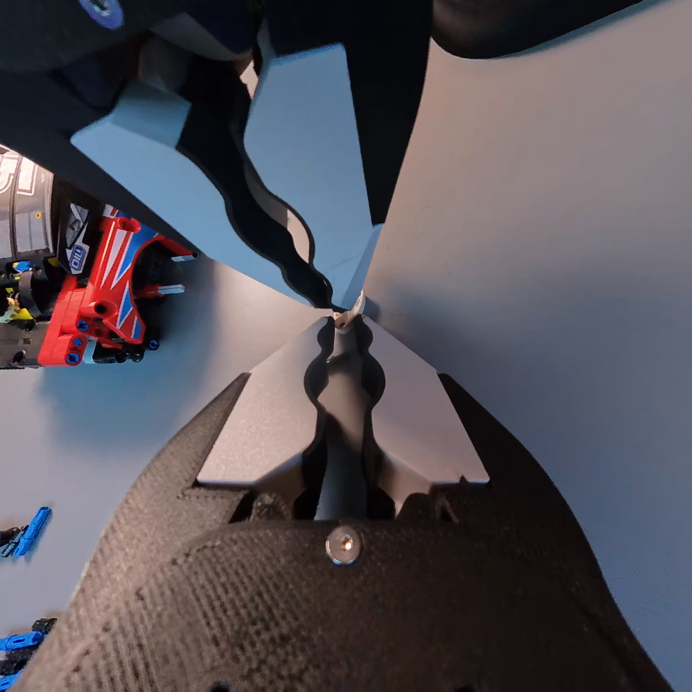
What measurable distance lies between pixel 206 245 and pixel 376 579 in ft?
0.321

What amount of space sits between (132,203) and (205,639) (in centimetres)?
9.7

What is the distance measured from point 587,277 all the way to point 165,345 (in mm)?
233

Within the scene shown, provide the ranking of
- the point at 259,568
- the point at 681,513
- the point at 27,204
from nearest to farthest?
the point at 259,568, the point at 681,513, the point at 27,204

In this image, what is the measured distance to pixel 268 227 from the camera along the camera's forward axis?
0.328ft

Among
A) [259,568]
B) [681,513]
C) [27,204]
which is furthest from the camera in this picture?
[27,204]

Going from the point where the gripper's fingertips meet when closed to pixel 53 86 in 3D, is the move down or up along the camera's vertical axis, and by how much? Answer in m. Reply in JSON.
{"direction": "up", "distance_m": 0.034}

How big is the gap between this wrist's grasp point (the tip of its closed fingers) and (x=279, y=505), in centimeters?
10.6

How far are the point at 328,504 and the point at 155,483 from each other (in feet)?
0.295

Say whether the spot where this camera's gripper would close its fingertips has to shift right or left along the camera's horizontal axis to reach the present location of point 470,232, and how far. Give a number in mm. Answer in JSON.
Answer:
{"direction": "right", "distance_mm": 67}

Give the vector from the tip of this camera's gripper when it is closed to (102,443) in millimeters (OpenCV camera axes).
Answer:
(-143, 72, 17)

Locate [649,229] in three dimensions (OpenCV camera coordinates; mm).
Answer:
(144, -55, 137)

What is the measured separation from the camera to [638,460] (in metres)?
0.114

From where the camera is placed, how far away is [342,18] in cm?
4.5

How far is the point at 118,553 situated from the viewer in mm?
52

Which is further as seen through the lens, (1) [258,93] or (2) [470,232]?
(2) [470,232]

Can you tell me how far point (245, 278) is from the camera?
18.1cm

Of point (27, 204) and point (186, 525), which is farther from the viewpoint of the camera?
point (27, 204)

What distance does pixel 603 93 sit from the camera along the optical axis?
6.40 inches

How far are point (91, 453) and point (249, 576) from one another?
183mm

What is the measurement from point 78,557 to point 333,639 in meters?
0.192

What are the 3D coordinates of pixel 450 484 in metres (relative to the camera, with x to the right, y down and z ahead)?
(0.023, 0.031, 0.064)

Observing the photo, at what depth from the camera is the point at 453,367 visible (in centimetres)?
14.0

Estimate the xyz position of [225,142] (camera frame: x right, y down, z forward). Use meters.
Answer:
(-0.031, -0.053, 0.075)

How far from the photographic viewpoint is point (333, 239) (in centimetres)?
8.8

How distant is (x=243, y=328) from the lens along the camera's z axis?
172 mm

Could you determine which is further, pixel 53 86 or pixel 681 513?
pixel 681 513
